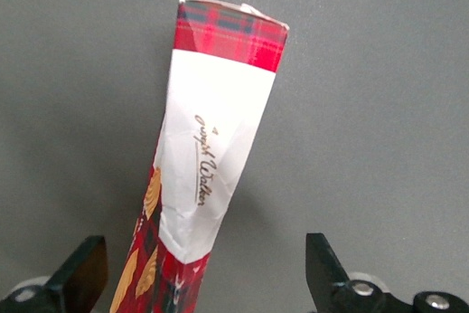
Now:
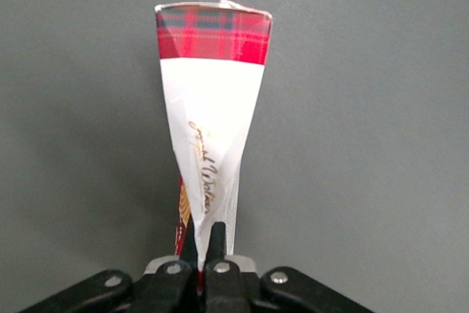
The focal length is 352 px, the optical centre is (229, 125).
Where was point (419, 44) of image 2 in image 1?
[460, 63]
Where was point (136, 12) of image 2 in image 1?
[153, 5]
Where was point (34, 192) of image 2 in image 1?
[25, 196]
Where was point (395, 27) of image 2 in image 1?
[435, 43]
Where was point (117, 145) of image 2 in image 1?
[121, 150]
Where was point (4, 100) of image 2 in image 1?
[0, 92]
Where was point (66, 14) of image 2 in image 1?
[76, 2]
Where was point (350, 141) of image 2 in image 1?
[377, 164]
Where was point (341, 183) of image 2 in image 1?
[363, 209]
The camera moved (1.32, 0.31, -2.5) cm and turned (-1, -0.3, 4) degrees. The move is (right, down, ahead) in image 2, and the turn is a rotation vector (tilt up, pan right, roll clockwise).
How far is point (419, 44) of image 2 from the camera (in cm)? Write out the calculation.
Same point in image 1: (460, 63)
Lens distortion: small
Without the rotation = (460, 63) rotated by (1, 0.3, -4) degrees = (458, 40)
Parallax in x = 458 - 419 = 39 px
Pixels from centre = 458 - 229 = 229 px
Depth = (focal length · move right - pixels from centre · move ahead) / parallax = (352 · 1.32 - 229 · (-2.5)) / 39 = (464.64 - (-572.5)) / 39 = 1037.14 / 39 = 26.6 cm
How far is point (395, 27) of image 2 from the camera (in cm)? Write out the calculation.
Same point in image 1: (435, 43)
Lens distortion: small
Without the rotation = (435, 43) rotated by (1, 0.3, -4) degrees = (432, 22)
Parallax in x = 432 - 395 = 37 px
Pixels from centre = 432 - 229 = 203 px
Depth = (focal length · move right - pixels from centre · move ahead) / parallax = (352 · 1.32 - 203 · (-2.5)) / 37 = (464.64 - (-507.5)) / 37 = 972.14 / 37 = 26.3 cm
